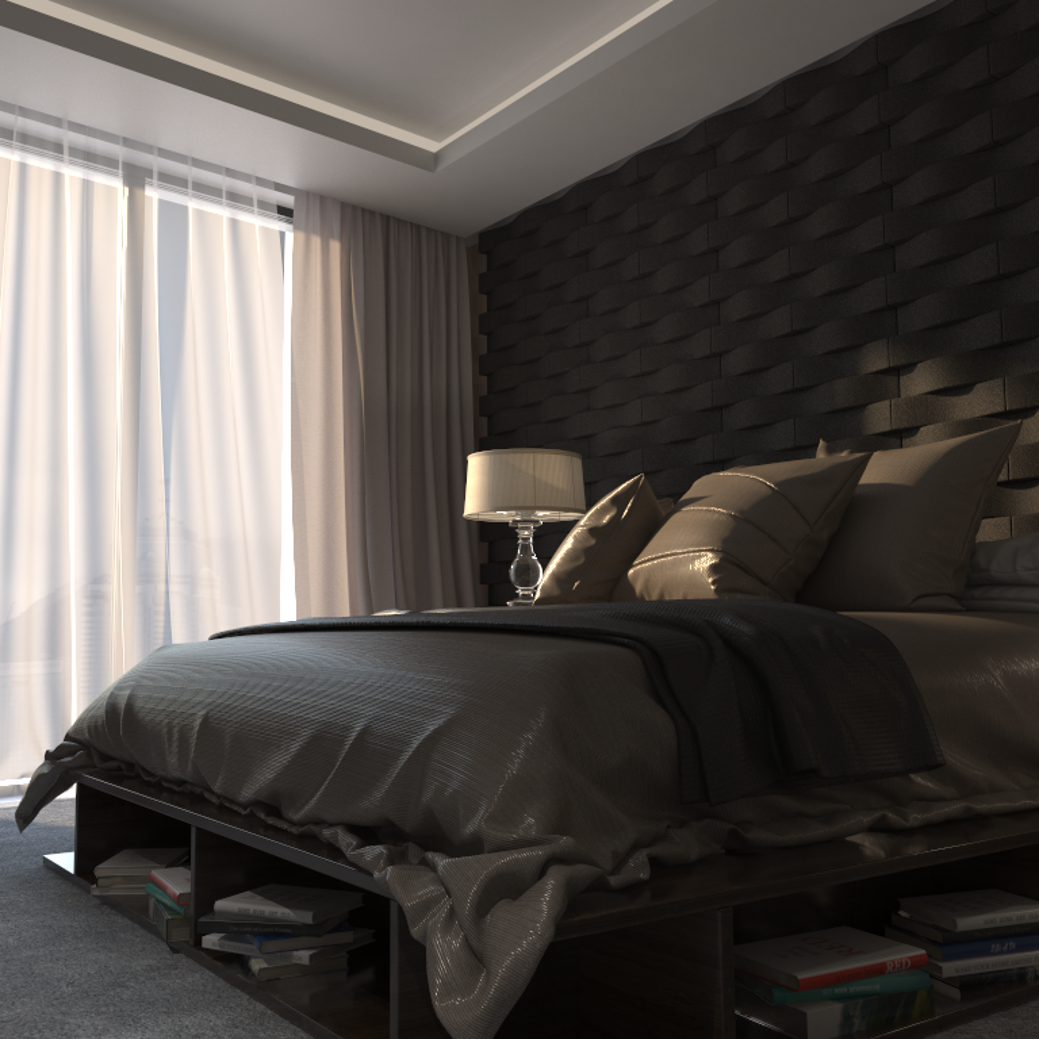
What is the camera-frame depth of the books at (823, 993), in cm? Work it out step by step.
Edges: (740, 986), (931, 983)
Actual size across the view ≈ 28.7 cm
Apparent size = √((931 - 740)² + (986 - 983)²) = 191 px
Focal length ≈ 1190 px
Distance from the camera = focal length · actual size / apparent size = 1190 · 28.7 / 191 = 178.8 cm
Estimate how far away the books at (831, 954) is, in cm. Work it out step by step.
Edges: (734, 948), (927, 959)
Actual size across the view ≈ 28.9 cm
Apparent size = √((927 - 734)² + (959 - 948)²) = 193 px
Distance from the camera = focal length · actual size / apparent size = 1190 · 28.9 / 193 = 178.2 cm
